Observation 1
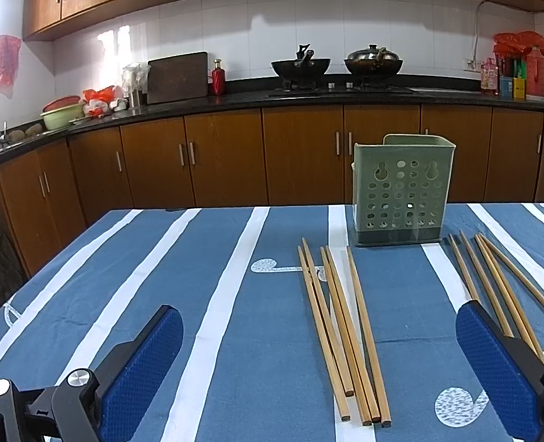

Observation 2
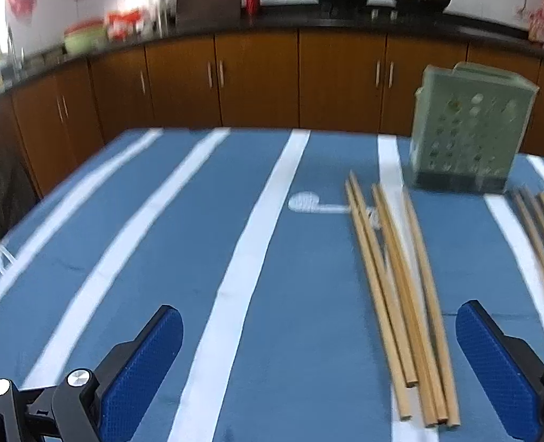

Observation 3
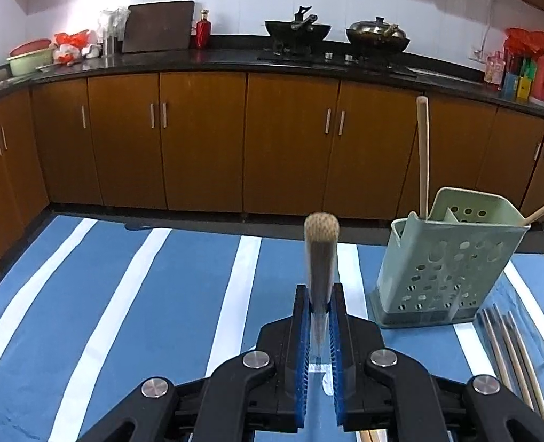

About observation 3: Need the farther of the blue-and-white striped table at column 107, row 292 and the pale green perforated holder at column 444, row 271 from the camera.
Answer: the blue-and-white striped table
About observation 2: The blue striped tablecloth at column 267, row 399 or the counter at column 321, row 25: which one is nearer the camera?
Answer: the blue striped tablecloth
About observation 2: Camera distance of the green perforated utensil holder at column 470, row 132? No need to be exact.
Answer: about 12in
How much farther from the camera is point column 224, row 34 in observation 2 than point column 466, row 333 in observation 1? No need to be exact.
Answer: 47in
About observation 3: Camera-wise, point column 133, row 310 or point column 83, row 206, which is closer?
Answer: point column 133, row 310
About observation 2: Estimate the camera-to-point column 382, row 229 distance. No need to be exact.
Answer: about 12in
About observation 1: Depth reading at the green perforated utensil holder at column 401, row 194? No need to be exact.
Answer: about 16in
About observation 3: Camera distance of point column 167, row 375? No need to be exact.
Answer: about 11in
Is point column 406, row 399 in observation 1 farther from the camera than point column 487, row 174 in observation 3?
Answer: no
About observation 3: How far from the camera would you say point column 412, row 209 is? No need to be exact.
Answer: about 61in
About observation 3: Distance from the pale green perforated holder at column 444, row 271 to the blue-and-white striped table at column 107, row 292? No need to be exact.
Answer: about 14in
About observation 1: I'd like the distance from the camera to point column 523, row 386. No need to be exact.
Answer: about 2in
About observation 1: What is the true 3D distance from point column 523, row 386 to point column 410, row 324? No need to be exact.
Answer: about 10in
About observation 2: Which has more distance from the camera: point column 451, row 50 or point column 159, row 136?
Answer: point column 451, row 50
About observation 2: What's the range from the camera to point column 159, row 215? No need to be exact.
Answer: about 14in
